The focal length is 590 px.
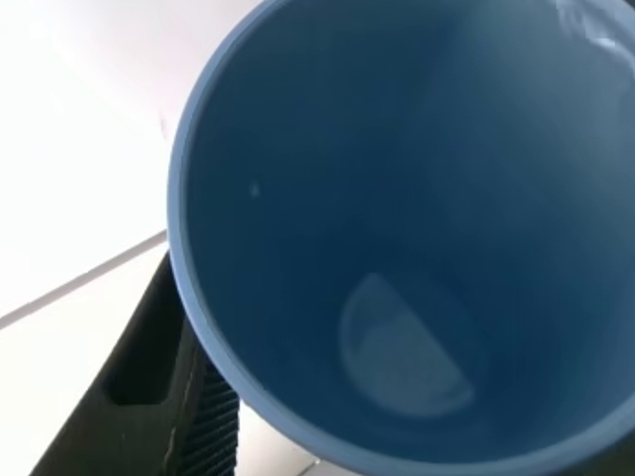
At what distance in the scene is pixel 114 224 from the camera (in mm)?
419

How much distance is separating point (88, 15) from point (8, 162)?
10.2cm

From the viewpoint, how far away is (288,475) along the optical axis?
2.286 ft

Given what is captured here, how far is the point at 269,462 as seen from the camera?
66.6 cm

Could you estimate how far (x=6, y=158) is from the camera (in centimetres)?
37.5

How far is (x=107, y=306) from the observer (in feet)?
1.46

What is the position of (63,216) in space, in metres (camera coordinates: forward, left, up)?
(0.405, 0.167, 0.014)

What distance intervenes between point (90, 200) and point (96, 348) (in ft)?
0.40

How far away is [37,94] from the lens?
365 mm

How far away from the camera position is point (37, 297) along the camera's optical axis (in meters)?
0.43

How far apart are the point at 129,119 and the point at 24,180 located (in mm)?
74

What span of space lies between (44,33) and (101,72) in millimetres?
36

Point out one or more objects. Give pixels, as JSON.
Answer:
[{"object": "light blue tumbler", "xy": [447, 235]}]

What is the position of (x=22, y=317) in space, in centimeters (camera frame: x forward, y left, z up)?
(42.6, 20.3, -5.5)

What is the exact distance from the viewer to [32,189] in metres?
0.39
